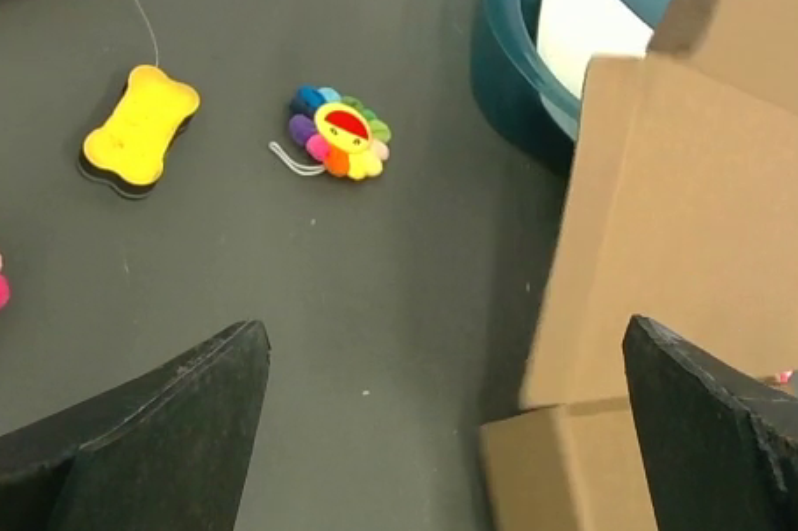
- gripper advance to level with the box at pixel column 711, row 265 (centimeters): 16
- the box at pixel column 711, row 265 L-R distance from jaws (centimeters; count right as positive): +15
